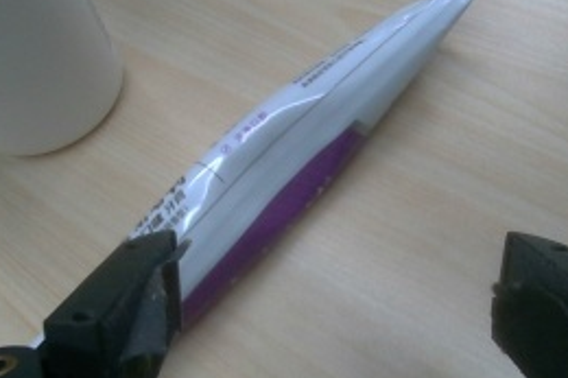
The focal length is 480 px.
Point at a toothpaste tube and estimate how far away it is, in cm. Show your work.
Location: (241, 195)
Edges: (274, 94), (344, 164)
Apparent span = √((344 − 274)² + (164 − 94)²) = 99 px
Real span ≈ 3.4 cm
Distance = focal length × real span ÷ apparent span = 480 × 3.4 ÷ 99 = 16.5 cm
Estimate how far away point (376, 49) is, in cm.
16.7
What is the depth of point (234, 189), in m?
0.149
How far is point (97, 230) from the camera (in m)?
0.179
